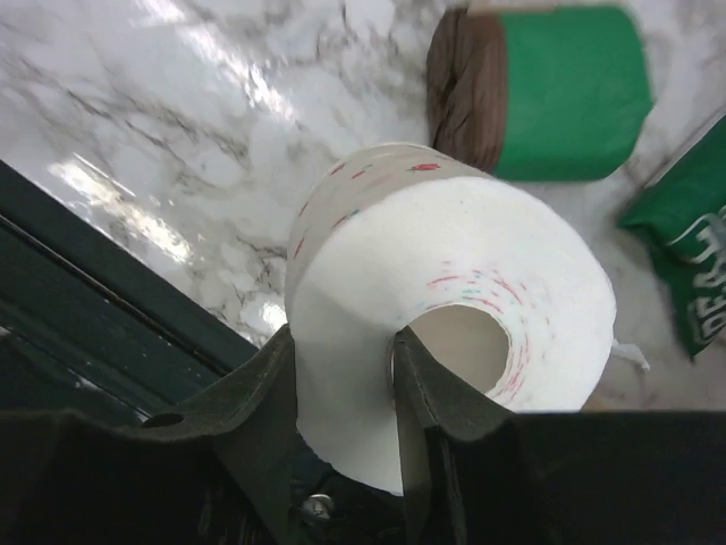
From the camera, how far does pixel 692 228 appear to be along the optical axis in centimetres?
34.7

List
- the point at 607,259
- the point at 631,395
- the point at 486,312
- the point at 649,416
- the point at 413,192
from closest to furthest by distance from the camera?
the point at 649,416
the point at 413,192
the point at 486,312
the point at 607,259
the point at 631,395

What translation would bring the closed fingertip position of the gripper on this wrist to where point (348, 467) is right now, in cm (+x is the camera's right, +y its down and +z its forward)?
(0.0, 4.5, 0.1)

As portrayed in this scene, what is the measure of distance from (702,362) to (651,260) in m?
0.136

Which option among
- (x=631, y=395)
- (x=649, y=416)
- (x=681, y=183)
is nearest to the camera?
(x=649, y=416)

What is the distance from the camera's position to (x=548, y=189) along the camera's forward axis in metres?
0.384

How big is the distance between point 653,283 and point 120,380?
479mm

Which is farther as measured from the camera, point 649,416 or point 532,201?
point 532,201

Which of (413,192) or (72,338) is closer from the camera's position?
(413,192)

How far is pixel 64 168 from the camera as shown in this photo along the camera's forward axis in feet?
1.039

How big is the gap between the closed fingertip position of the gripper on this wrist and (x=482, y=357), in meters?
0.046

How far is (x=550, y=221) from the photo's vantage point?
12.7cm

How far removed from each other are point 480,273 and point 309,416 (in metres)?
0.070

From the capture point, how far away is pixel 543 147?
27.2 centimetres

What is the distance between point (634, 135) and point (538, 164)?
0.206ft

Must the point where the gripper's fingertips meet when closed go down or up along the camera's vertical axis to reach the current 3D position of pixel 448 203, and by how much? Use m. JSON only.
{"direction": "up", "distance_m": 0.039}

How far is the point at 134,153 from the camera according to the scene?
323mm

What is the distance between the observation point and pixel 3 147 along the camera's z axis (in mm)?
308

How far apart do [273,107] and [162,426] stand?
0.306 metres

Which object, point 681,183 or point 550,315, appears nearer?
point 550,315

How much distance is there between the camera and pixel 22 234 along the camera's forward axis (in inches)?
12.65

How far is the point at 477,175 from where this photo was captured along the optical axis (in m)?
0.125

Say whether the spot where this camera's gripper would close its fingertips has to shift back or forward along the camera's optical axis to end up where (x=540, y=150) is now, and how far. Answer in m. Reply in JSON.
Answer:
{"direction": "forward", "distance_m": 0.124}

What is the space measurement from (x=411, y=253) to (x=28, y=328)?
1.114 feet

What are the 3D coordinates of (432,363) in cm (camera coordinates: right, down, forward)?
(1.6, 2.1, 10.5)

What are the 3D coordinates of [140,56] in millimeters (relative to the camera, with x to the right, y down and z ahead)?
(-160, -155, 312)

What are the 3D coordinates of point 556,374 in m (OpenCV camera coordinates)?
(0.062, 0.033, 0.145)
